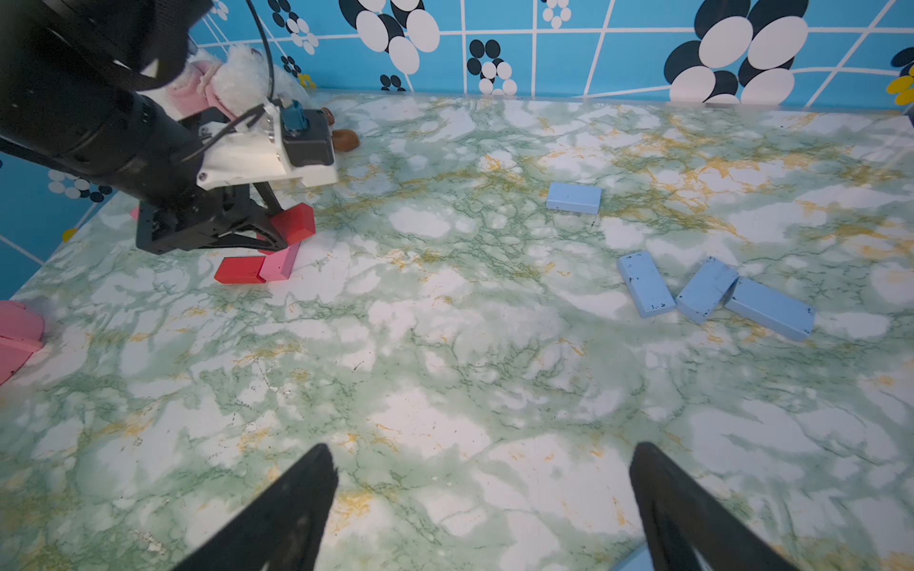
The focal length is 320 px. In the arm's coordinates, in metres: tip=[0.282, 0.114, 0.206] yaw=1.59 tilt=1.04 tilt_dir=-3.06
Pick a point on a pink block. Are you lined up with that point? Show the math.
Pink block: pixel (277, 264)
Going straight down, the gripper lands at: (502, 485)
Gap right in the picture ≈ -0.261 m
Gap up in the picture ≈ 0.212 m
Picture right, in the arm's axes = (cos(yaw), sin(yaw)) = (cos(1.59), sin(1.59)) = (-0.019, 1.000)
Picture up, in the arm's axes = (-sin(yaw), cos(yaw)) = (-1.000, -0.019)
Move = gap right × picture right + gap up × picture up = -0.261 × (-0.019, 1.000) + 0.212 × (-1.000, -0.019) = (-0.207, -0.265) m
Goal = tip + move = (0.282, 0.114) + (-0.207, -0.265) = (0.075, -0.151) m
Distance to move = √((-0.207)² + (-0.265)²) = 0.336 m
Lined up (within 0.02 m)? 0.336 ≥ 0.02, so no
